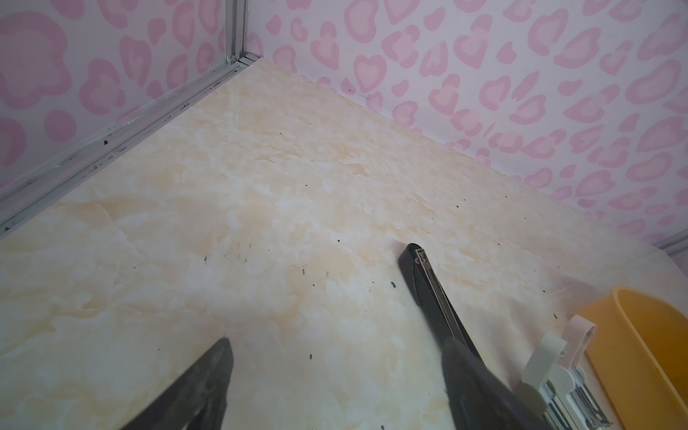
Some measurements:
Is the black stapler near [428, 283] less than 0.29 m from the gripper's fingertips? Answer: Yes.
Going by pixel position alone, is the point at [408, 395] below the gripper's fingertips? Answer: Yes.
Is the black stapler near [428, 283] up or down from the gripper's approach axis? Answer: Down.
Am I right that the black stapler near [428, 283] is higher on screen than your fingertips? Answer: Yes.
